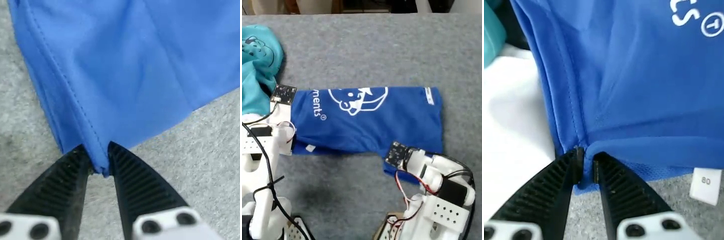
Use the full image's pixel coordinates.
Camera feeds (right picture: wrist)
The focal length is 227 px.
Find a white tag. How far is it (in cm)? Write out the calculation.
Location: (706, 186)
Opposite edges: (691, 183), (720, 188)
Apparent span = sqrt((720 - 691)**2 + (188 - 183)**2) = 29 px
Physical span ~ 1.8 cm
Distance from the camera = focal length * physical span / apparent span = 227 * 1.8 / 29 = 14.1 cm
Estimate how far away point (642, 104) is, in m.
0.135
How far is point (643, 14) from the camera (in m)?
0.129
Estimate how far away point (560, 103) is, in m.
0.134
